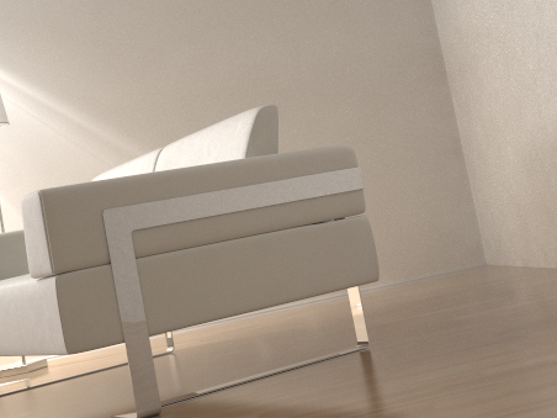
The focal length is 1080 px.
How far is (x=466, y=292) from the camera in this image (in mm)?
4255

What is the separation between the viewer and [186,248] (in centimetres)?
277

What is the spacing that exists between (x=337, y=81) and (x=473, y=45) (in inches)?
35.1

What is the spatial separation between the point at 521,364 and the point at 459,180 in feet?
11.7

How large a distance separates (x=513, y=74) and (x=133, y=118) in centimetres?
207

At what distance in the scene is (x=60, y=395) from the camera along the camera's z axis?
3.64m

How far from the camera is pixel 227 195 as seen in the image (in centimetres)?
281

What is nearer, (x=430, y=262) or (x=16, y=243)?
(x=16, y=243)

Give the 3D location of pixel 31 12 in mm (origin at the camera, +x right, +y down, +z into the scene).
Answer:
(-1272, -1018, 5644)

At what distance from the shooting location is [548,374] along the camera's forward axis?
2.06 m

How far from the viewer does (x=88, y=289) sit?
262 cm

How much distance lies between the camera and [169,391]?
10.2 ft

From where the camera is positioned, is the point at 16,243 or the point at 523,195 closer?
the point at 16,243

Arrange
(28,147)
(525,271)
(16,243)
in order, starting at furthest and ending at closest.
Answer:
(28,147)
(525,271)
(16,243)

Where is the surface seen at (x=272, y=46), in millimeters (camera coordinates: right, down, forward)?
(-29, -865, 5708)

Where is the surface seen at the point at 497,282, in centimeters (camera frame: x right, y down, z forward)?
(90, 30, 442)

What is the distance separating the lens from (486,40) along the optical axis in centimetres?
488

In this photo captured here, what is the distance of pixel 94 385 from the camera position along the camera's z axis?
3.73 meters

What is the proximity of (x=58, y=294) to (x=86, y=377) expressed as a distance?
5.05ft

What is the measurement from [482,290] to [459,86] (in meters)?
1.65

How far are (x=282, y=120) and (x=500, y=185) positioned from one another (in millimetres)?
1239

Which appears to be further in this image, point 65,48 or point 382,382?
point 65,48

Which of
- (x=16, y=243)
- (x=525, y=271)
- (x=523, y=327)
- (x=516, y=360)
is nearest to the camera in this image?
(x=516, y=360)
